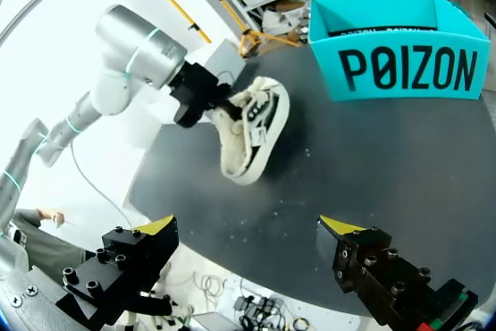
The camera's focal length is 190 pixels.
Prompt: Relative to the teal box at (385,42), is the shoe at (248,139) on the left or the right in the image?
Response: left

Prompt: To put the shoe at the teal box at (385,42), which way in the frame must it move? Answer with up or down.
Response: up

